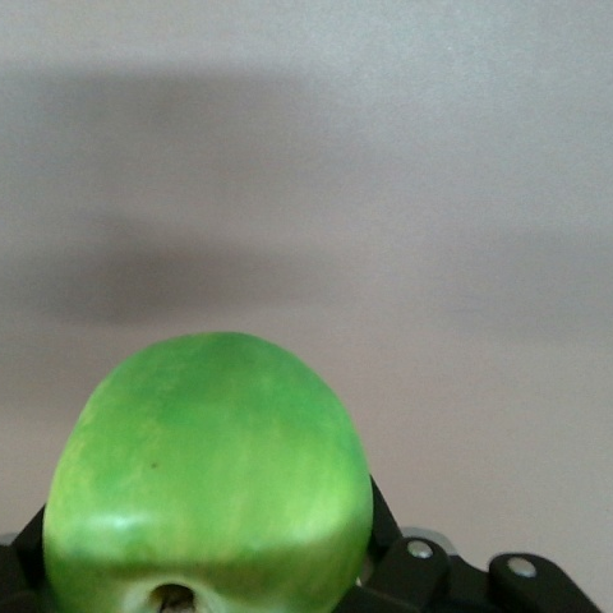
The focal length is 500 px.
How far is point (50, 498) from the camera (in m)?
0.11
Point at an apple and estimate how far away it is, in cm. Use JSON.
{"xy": [211, 491], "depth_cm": 9.7}
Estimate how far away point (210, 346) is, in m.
0.13
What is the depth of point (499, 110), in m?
0.28
